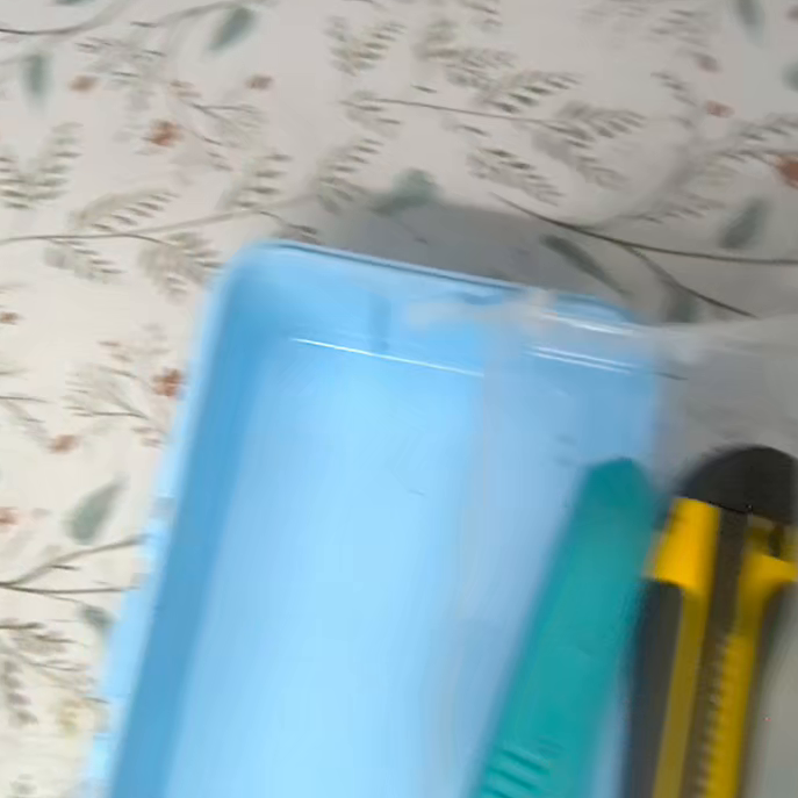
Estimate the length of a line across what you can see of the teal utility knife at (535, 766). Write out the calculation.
Actual size ≈ 3.0 cm
Edges: (487, 754), (593, 782)
Size in pixels = √((593 - 487)² + (782 - 754)²) = 110 px
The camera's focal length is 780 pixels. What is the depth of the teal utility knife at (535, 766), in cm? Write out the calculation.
Depth = focal length × actual size / size in pixels = 780 × 3.0 / 110 = 21.3 cm
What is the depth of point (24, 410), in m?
0.336
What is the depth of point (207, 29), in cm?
37.9
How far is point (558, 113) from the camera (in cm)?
36.1
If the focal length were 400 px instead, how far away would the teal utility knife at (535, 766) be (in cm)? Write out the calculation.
Depth = focal length × actual size / size in pixels = 400 × 3.0 / 110 = 10.9 cm
